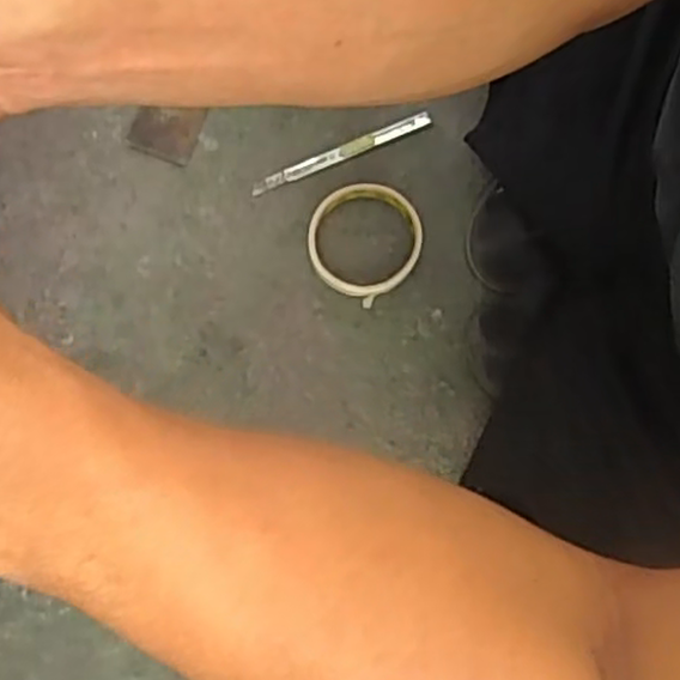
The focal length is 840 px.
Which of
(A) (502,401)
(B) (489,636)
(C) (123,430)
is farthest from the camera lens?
(A) (502,401)

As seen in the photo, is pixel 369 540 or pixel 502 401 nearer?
pixel 369 540

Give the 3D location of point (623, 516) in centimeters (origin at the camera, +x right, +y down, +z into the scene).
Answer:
(15.7, 9.7, 47.4)

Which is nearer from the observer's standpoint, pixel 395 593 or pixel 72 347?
pixel 395 593

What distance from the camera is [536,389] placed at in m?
0.586

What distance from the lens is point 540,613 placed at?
0.258 m

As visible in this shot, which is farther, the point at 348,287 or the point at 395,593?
the point at 348,287

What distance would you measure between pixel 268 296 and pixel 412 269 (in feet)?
0.364

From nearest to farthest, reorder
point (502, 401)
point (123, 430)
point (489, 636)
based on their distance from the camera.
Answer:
point (123, 430)
point (489, 636)
point (502, 401)

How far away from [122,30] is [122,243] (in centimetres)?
44.1

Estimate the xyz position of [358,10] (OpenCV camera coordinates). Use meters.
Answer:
(0.006, -0.103, 0.253)

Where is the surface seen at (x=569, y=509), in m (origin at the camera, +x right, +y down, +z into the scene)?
(0.138, 0.101, 0.517)

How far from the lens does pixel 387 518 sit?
0.826 ft

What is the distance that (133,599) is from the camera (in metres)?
0.224

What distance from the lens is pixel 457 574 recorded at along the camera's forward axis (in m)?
0.251

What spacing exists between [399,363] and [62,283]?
26.2cm

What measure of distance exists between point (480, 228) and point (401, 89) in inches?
13.85

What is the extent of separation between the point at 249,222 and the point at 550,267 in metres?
0.230

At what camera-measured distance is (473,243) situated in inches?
24.70

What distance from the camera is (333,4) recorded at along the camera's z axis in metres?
0.247

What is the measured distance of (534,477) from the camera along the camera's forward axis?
548mm

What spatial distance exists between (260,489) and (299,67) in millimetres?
129

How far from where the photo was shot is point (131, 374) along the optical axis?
2.074 feet
